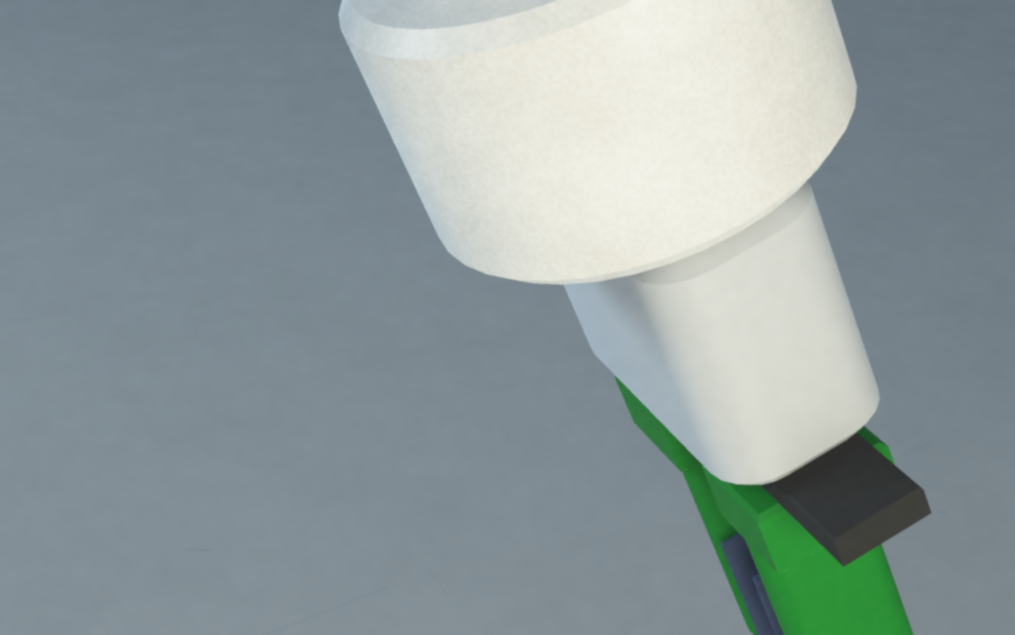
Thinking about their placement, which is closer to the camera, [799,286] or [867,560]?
[799,286]

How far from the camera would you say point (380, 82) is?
10.50 inches

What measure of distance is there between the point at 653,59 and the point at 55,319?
100.3 cm

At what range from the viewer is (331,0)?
2.096 metres

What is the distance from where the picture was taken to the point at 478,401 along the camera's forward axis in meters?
1.089

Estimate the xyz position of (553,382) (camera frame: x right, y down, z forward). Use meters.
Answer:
(0.029, 0.040, 1.116)

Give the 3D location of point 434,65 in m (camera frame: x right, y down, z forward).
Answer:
(-0.010, -0.035, 0.254)

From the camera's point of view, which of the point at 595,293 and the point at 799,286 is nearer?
the point at 799,286

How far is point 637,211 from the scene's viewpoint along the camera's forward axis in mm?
260

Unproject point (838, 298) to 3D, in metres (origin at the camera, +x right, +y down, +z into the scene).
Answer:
(0.052, -0.003, 0.282)

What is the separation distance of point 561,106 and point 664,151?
16 mm

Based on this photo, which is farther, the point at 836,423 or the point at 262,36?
the point at 262,36

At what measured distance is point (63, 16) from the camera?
200.7 cm

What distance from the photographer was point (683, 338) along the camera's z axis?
27.6 cm

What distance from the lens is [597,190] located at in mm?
258

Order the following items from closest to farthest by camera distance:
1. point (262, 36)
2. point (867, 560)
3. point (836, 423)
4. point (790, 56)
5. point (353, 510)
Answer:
point (790, 56) → point (836, 423) → point (867, 560) → point (353, 510) → point (262, 36)

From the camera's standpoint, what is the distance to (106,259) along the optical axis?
1.305 m

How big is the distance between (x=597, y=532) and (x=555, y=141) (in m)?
0.702

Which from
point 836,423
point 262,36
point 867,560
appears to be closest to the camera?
point 836,423

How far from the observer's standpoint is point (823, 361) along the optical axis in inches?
11.17

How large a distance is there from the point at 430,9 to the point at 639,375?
0.264 feet

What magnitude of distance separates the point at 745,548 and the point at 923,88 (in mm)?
1490

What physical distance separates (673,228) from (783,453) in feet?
0.156
